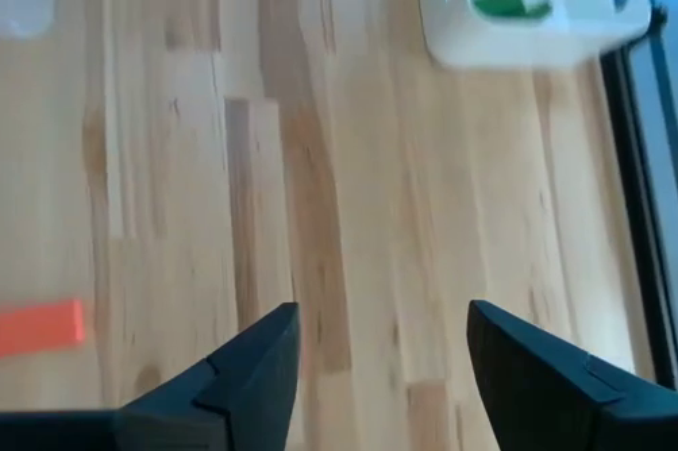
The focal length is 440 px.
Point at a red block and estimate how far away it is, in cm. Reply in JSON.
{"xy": [27, 328], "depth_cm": 28.3}
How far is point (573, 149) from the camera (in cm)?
45.8
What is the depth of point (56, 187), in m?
0.314
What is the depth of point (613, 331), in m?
0.439
